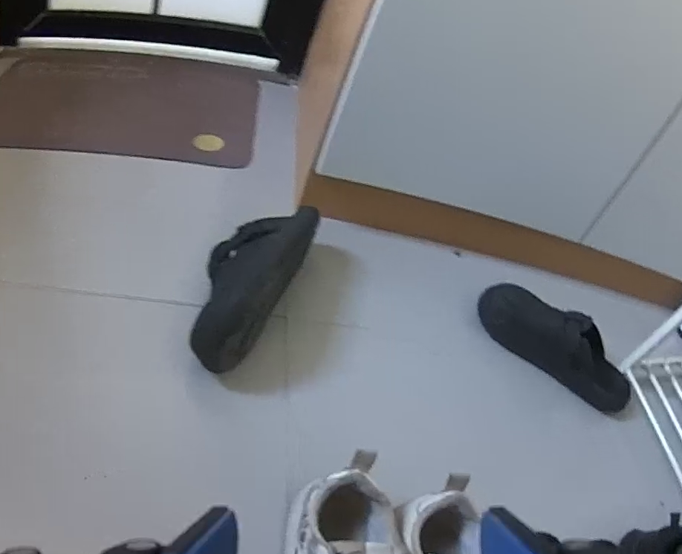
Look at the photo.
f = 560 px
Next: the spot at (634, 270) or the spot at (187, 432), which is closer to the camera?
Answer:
the spot at (187, 432)
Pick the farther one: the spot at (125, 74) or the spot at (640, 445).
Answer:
the spot at (125, 74)
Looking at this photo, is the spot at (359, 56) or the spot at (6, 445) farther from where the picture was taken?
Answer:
the spot at (359, 56)
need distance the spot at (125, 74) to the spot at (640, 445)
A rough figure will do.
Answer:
123 centimetres
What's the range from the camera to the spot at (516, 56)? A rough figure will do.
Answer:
68 centimetres
